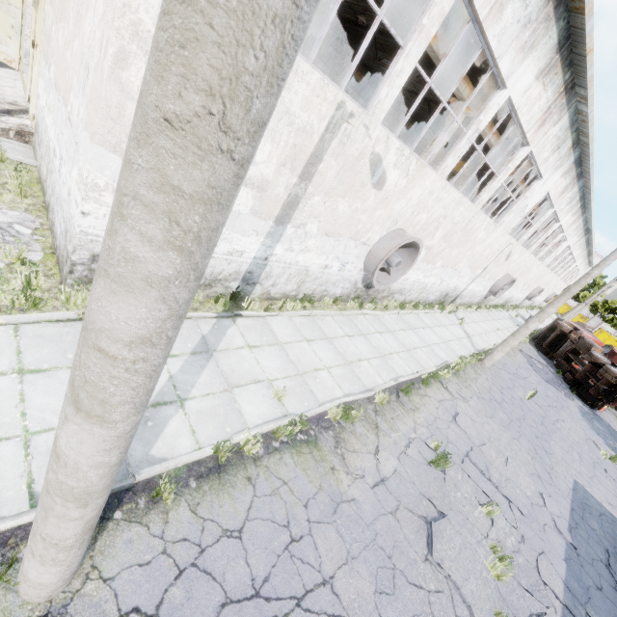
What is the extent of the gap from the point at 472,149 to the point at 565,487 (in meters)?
30.1

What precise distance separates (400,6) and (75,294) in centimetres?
1102

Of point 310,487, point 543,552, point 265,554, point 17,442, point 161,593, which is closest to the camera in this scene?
point 161,593

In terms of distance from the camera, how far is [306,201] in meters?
7.42

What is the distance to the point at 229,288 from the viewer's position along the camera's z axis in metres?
8.09

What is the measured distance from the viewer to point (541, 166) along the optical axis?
43.8 ft

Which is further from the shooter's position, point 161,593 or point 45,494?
point 161,593

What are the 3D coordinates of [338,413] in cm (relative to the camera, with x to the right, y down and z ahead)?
(67, 232, 685)

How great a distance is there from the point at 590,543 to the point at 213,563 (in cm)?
1076

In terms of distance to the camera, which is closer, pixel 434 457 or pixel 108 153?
pixel 108 153

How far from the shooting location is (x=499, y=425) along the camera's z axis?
11211 millimetres

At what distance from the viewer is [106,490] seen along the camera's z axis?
6.88ft

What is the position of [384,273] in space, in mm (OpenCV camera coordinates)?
(2928, -1362, 11938)

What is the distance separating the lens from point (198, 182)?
987 mm

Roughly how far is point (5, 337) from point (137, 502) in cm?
322

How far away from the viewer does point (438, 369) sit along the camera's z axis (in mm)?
12070

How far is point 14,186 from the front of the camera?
7184mm

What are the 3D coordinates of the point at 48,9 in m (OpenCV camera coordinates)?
(-5.92, -6.81, 7.02)

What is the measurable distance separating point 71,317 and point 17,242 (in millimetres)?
1747

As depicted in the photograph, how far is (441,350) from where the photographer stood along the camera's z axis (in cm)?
1371

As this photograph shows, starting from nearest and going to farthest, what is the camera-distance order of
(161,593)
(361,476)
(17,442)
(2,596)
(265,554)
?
1. (2,596)
2. (161,593)
3. (17,442)
4. (265,554)
5. (361,476)

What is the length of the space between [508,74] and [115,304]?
36.3 ft
